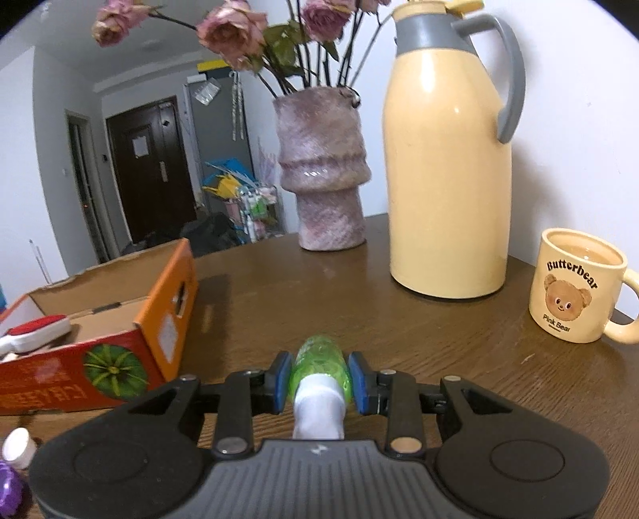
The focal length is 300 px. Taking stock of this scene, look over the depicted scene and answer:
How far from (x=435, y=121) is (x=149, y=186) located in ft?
15.272

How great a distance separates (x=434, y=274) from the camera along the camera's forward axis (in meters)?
0.278

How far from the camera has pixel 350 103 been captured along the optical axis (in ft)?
1.144

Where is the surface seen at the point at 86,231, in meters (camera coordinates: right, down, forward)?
(-2.603, -0.627, 2.501)

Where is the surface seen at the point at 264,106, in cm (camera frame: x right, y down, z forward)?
(-38.3, -123.1, 171.9)

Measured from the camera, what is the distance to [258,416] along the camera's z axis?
18.6 cm

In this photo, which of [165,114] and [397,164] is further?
[165,114]

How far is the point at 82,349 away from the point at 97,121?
15.509 ft

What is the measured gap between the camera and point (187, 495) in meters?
0.039

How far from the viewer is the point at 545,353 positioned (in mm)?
190

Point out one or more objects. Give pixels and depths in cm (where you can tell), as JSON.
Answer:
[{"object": "orange box", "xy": [160, 319], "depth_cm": 21.5}, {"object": "green bottle", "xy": [320, 365]}]

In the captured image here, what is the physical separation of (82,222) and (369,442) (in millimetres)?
3615

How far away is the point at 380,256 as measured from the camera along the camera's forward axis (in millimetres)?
405

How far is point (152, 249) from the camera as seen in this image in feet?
1.176

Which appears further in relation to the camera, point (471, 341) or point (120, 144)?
point (120, 144)

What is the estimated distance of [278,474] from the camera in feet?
0.157

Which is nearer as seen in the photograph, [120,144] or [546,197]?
[546,197]

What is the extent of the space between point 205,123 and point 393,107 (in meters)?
2.790
